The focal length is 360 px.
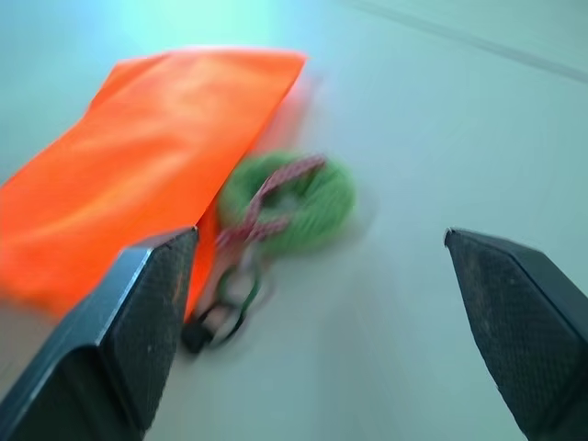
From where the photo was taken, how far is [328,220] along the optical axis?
14.8 cm

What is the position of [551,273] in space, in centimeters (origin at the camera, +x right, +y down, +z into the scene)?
(4.9, 1.0, 6.8)

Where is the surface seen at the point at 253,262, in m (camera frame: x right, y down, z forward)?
(-0.017, 0.019, 0.160)

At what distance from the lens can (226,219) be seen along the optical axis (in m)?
0.158

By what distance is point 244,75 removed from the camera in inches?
8.59

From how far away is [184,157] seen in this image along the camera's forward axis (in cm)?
17.7

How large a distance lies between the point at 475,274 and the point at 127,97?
211mm

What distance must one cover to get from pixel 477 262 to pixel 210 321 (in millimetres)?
102

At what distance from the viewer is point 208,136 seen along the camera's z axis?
18.6cm

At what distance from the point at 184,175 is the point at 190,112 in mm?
48

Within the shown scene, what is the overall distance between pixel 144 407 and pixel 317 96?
0.202 meters

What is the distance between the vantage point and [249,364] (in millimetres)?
133

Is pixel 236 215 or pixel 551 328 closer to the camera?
pixel 551 328

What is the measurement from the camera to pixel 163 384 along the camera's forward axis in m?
0.075

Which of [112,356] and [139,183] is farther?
[139,183]

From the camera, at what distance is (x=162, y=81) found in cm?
22.0

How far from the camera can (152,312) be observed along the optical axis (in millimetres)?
70

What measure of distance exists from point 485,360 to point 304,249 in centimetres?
8.9

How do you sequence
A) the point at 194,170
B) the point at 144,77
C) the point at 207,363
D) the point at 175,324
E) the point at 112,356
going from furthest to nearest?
the point at 144,77
the point at 194,170
the point at 207,363
the point at 175,324
the point at 112,356

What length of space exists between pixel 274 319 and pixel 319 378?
2.9cm

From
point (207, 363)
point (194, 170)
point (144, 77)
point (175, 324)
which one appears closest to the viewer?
point (175, 324)

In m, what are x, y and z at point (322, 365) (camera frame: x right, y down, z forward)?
(0.011, 0.051, 0.127)

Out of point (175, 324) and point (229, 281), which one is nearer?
point (175, 324)
